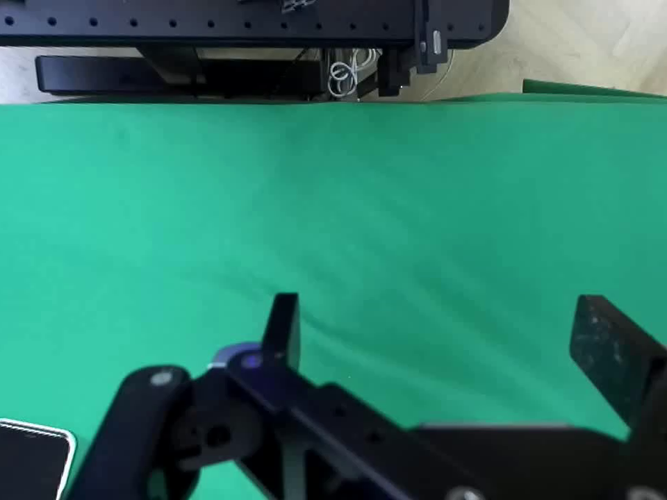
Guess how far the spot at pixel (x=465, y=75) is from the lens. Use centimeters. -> 126.3 cm
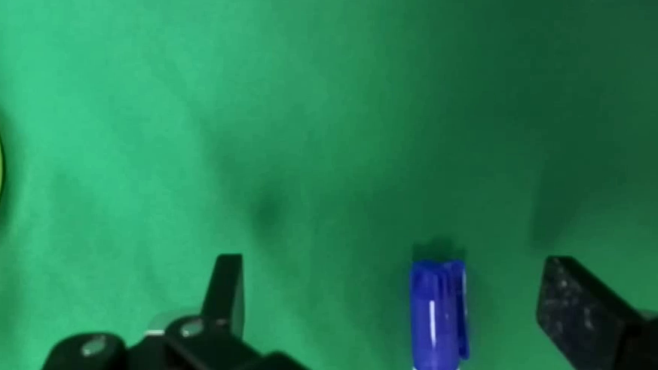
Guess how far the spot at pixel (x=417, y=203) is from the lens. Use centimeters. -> 18.9 cm
